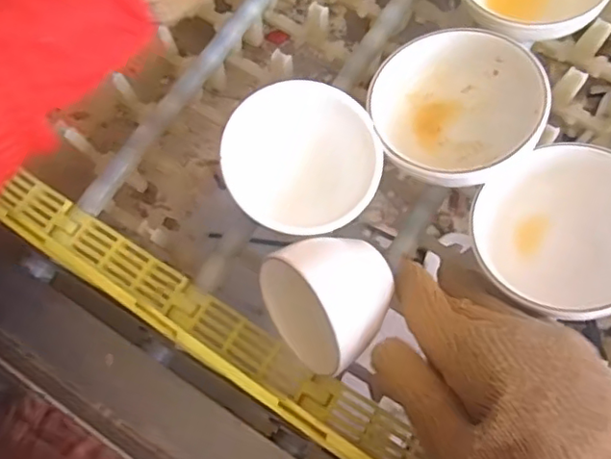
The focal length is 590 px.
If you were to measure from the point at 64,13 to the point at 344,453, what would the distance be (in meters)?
0.282

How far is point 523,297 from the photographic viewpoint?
350 millimetres

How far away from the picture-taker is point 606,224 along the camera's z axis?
1.216 ft

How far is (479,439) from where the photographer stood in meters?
0.283

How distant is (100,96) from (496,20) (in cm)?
40.7

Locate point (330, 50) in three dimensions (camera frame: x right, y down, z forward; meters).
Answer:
(0.022, -0.159, 0.494)

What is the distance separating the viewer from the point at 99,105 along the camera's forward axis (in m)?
0.614

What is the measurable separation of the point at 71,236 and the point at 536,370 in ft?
0.998

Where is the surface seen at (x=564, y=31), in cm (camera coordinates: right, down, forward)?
(19.2, -14.8, 40.9)

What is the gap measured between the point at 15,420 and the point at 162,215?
0.287m

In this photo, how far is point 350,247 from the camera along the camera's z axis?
0.348 meters

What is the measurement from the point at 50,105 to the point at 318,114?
16.1 cm

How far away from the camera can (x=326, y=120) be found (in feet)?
1.257

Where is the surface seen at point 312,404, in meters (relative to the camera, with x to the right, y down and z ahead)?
(0.005, 0.104, 0.377)

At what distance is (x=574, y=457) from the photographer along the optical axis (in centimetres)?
26.2

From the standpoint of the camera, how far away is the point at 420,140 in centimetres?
41.6

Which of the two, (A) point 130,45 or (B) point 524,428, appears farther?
(A) point 130,45

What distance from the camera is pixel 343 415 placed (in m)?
0.374

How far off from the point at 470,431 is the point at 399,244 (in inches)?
5.74
